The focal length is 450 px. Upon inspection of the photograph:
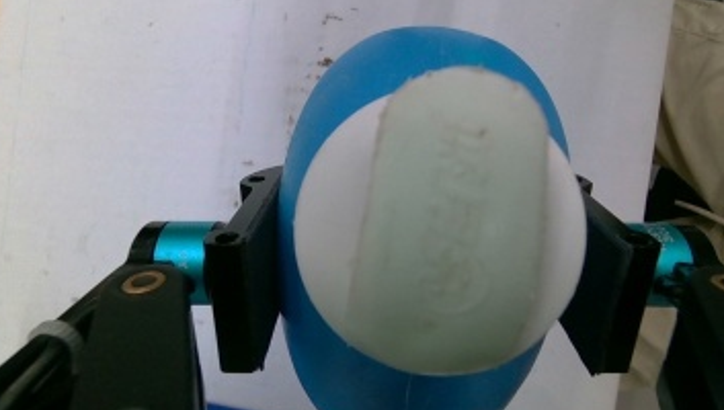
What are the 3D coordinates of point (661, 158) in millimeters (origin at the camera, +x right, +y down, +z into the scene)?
(322, -50, 467)

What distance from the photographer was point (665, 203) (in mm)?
489

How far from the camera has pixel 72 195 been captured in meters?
0.34

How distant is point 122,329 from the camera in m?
0.06

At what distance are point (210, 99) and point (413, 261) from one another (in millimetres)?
310

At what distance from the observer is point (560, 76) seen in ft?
1.02

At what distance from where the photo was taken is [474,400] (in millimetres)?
86

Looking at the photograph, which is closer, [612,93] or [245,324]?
[245,324]

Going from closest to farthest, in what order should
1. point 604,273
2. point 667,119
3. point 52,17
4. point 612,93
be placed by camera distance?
point 604,273, point 612,93, point 52,17, point 667,119

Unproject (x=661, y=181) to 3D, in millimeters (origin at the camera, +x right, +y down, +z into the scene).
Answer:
(335, -26, 486)

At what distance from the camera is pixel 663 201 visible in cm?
49.0

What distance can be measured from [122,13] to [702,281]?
0.39 meters

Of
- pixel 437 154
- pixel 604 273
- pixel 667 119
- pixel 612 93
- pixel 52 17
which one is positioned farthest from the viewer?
pixel 667 119

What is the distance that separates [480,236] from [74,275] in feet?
1.23

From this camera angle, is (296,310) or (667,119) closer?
(296,310)

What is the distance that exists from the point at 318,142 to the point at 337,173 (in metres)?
0.02

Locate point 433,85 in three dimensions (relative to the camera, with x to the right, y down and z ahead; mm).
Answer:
(10, -17, 61)

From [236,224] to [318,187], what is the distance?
2.3 cm

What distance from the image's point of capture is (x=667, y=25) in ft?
1.00

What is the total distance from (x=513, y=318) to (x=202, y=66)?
1.077 ft

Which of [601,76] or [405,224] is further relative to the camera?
[601,76]

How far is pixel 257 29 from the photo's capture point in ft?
1.08

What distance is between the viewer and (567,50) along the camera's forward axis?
0.31 metres
